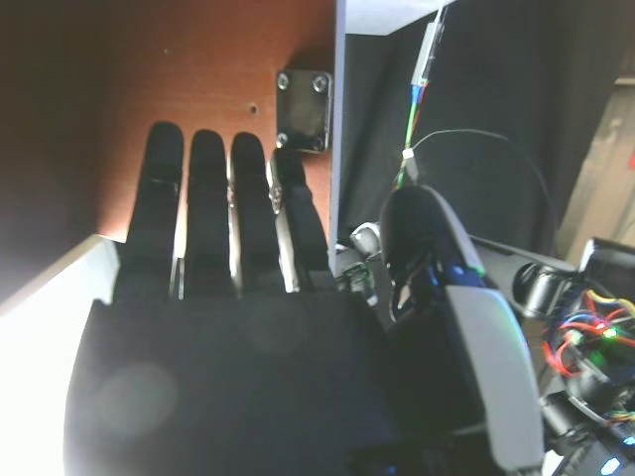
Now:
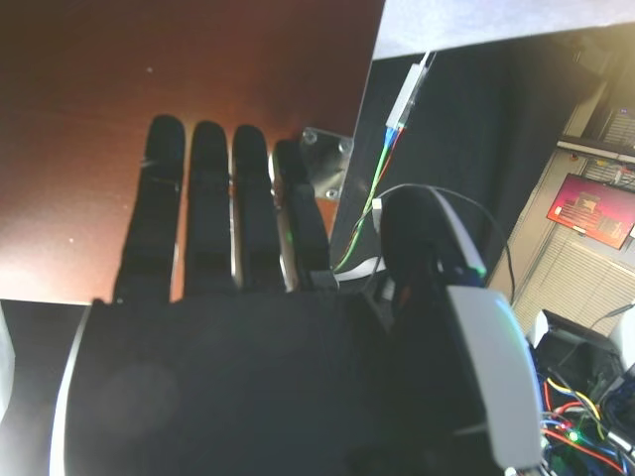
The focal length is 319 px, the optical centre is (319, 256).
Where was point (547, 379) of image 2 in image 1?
[588, 292]
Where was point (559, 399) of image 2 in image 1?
[602, 309]
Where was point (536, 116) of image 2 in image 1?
[586, 53]
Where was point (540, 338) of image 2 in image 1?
[586, 260]
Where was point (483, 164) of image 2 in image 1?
[531, 113]
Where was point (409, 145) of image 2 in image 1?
[447, 105]
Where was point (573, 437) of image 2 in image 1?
[611, 334]
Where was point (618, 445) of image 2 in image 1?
out of view
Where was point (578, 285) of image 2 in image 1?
out of view
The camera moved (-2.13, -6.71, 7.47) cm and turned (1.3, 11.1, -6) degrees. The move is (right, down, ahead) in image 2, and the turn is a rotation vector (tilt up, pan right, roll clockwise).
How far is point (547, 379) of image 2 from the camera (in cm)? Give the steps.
Match in image 1: (588, 292)
Lens distortion: too large to triangulate
Depth ~ 38.9 cm
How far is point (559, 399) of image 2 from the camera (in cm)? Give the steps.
Match in image 1: (602, 309)
Lens distortion: too large to triangulate
Depth ~ 38.6 cm
